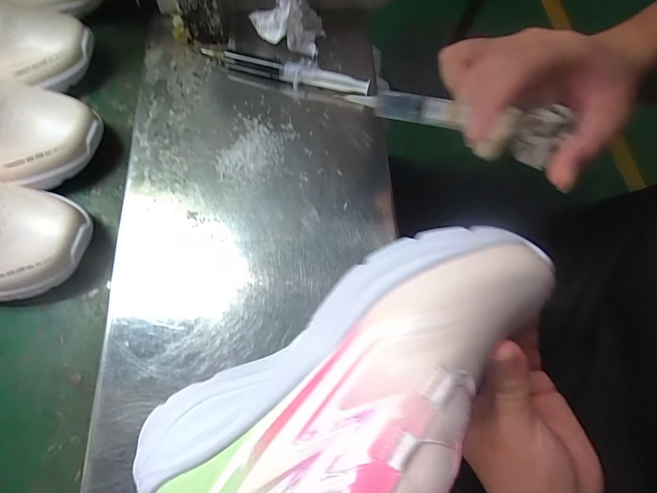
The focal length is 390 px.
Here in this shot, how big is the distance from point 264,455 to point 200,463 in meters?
0.035

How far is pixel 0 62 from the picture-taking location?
0.343m

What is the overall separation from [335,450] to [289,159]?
244 mm

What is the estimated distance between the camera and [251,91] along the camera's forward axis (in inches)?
15.23

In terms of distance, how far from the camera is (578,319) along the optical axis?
0.291 m

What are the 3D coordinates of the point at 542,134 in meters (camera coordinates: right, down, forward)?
(0.122, -0.065, 0.233)

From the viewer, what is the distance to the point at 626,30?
271 millimetres

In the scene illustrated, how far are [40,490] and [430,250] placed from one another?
32.3cm

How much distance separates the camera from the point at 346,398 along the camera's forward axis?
189 millimetres

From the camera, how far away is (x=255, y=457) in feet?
0.623

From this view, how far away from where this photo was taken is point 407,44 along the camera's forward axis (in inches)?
41.26

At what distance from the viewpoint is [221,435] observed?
0.660 ft

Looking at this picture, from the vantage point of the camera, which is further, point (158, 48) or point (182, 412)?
point (158, 48)

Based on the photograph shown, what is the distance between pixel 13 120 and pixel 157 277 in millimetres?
187

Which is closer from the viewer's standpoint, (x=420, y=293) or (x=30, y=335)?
(x=420, y=293)

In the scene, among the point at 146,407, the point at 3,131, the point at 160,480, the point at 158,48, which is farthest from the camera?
the point at 158,48

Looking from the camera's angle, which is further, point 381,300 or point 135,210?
point 135,210

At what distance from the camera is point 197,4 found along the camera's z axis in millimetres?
345

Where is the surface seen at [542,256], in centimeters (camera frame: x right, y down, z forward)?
(11.2, 0.4, 21.7)

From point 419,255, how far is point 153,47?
1.156ft

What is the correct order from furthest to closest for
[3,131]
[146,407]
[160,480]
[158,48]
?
[158,48] > [3,131] > [146,407] > [160,480]

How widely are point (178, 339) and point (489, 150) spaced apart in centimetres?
25.1

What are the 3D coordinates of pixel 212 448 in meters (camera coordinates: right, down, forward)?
(-0.058, 0.099, 0.199)
